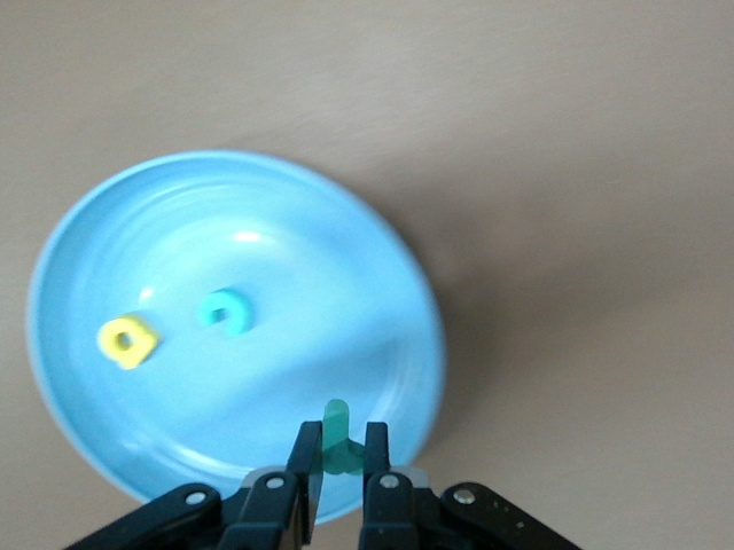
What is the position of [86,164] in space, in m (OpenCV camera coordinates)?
(-0.137, -0.056, 0.213)

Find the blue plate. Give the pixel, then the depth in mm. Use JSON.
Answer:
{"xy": [345, 331], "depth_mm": 220}

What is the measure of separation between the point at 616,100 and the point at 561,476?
194 millimetres

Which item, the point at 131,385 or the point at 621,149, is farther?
the point at 131,385

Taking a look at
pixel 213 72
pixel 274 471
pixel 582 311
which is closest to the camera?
pixel 274 471

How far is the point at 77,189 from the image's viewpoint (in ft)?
0.709

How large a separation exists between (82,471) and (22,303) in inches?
4.13

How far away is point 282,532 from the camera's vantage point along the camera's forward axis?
0.305ft

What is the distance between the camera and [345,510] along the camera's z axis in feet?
0.749

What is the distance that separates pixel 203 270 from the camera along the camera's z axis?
0.216 metres

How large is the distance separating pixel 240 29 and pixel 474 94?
10.7cm

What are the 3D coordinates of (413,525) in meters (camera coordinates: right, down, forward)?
(0.009, 0.053, 0.095)

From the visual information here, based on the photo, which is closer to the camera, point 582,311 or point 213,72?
point 213,72

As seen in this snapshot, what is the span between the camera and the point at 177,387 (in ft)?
0.762

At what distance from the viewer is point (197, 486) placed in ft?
0.370

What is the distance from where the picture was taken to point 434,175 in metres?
0.206

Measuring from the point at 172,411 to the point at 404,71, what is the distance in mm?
206

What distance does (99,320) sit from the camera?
0.726 feet
